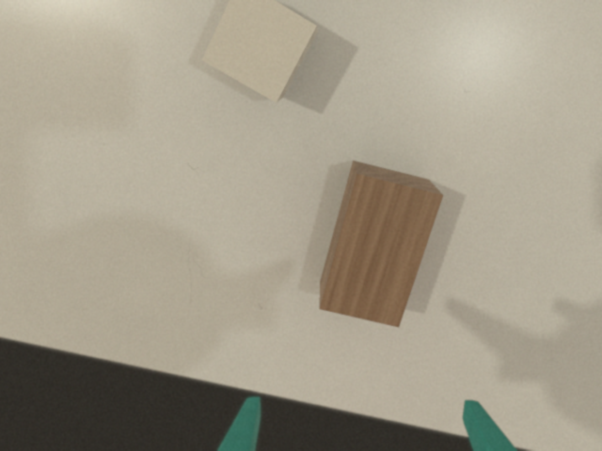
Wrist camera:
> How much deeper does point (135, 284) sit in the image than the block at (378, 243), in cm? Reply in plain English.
Around 4.2 cm, I think.
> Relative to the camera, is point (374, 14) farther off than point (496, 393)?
No.
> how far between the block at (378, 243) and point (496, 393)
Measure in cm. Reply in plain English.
Around 11.5 cm.
